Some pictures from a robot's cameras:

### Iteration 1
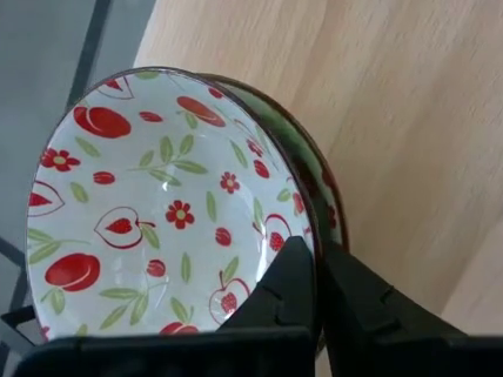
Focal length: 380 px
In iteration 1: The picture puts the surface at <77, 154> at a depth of 0.156 metres.

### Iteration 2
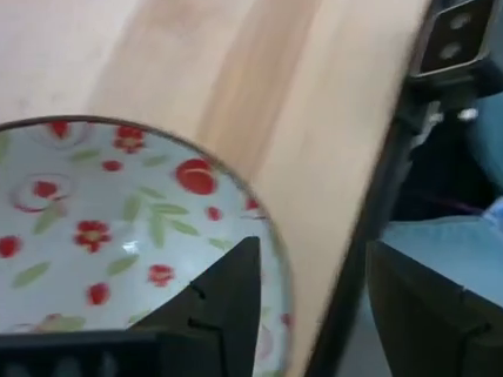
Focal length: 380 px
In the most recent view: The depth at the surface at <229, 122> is 0.181 metres.
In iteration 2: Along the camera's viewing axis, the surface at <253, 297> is 0.086 metres out.
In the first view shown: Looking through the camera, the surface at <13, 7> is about 1.275 metres away.
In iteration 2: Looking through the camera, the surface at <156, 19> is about 0.174 metres away.
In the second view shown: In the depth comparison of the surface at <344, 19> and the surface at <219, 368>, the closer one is the surface at <219, 368>.
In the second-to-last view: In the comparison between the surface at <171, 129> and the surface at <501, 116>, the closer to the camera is the surface at <171, 129>.
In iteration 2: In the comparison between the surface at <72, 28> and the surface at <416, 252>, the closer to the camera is the surface at <72, 28>.
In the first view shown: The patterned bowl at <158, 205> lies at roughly 0.166 metres from the camera.
